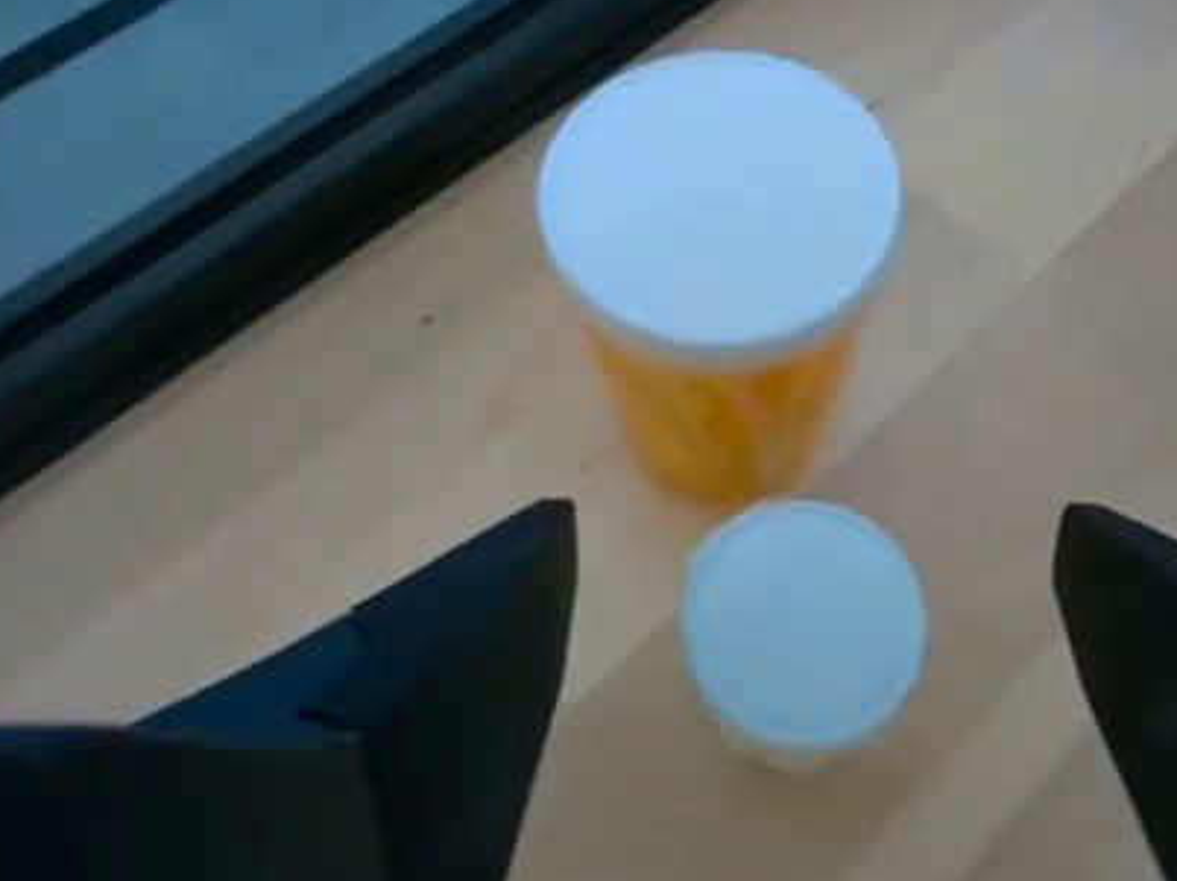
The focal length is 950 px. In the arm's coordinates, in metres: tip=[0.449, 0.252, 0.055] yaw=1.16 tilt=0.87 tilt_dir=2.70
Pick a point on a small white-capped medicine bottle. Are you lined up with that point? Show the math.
Small white-capped medicine bottle: pixel (800, 633)
Where the gripper would land if lowered vertically: (816, 559)
Error right in the picture ≈ -0.002 m
Error up in the picture ≈ -0.010 m
Picture right, in the arm's axes = (cos(yaw), sin(yaw)) = (cos(1.16), sin(1.16)) = (0.399, 0.917)
Picture up, in the arm's axes = (-sin(yaw), cos(yaw)) = (-0.917, 0.399)
Move = error right * picture right + error up * picture up = -0.002 * (0.399, 0.917) + (-0.010) * (-0.917, 0.399) = (0.008, -0.006) m
Target = tip + move = (0.449, 0.252) + (0.008, -0.006) = (0.457, 0.246) m
Length of the move = sqrt(0.008^2 + (-0.006)^2) = 0.010 m
Lined up (within 0.02 m)? 0.010 < 0.02, so yes
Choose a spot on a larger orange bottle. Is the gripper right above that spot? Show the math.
Larger orange bottle: pixel (721, 256)
Where the gripper would land if lowered vertically: (816, 559)
Error right in the picture ≈ -0.012 m
Error up in the picture ≈ 0.034 m
Picture right, in the arm's axes = (cos(yaw), sin(yaw)) = (cos(1.16), sin(1.16)) = (0.399, 0.917)
Picture up, in the arm's axes = (-sin(yaw), cos(yaw)) = (-0.917, 0.399)
Move = error right * picture right + error up * picture up = -0.012 * (0.399, 0.917) + 0.034 * (-0.917, 0.399) = (-0.036, 0.003) m
Target = tip + move = (0.449, 0.252) + (-0.036, 0.003) = (0.413, 0.255) m
Length of the move = sqrt((-0.036)^2 + 0.003^2) = 0.036 m
Lined up (within 0.02 m)? 0.036 >= 0.02, so no
